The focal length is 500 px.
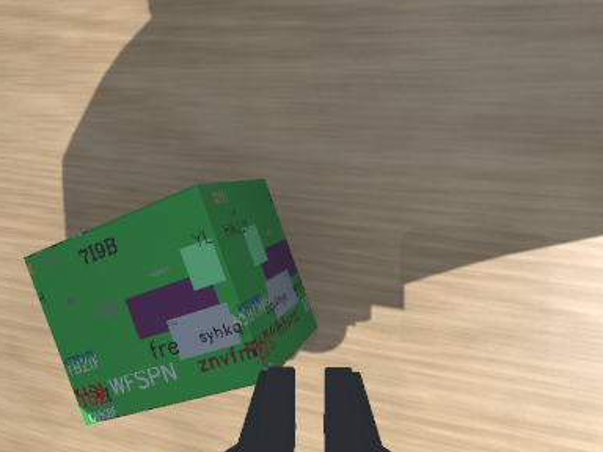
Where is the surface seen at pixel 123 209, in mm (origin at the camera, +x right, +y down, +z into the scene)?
(-70, -6, 195)

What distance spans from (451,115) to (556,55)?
0.03m

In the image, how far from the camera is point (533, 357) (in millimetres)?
155

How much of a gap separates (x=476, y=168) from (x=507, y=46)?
3.6 centimetres

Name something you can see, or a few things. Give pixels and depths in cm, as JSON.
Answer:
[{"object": "box", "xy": [173, 300], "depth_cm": 13.6}]

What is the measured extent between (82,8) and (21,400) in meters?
0.17

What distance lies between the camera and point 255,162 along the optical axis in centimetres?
17.6

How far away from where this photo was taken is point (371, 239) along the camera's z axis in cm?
16.6

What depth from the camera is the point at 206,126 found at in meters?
0.18

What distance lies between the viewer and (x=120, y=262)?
0.460 ft

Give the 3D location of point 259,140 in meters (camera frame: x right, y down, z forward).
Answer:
(-0.014, -0.030, 0.174)

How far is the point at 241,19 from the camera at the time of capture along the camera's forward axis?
0.17m

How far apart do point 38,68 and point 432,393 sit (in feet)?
0.63

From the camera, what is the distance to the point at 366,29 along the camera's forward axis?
159mm

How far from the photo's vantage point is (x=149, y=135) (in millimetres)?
188
